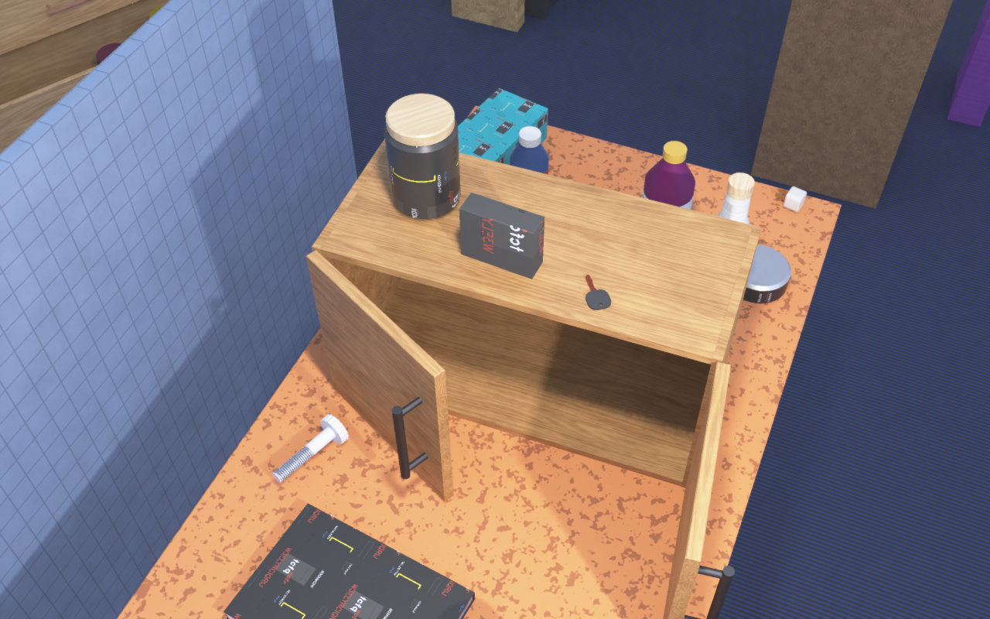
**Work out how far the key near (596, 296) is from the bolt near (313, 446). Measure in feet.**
1.3

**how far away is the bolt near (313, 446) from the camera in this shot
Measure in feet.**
4.1

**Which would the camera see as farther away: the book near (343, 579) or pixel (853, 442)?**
pixel (853, 442)

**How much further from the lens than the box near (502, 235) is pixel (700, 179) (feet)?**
1.6

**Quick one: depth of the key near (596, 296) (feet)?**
3.6

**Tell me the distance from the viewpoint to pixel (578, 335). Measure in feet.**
4.5

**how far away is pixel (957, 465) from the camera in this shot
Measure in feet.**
7.7

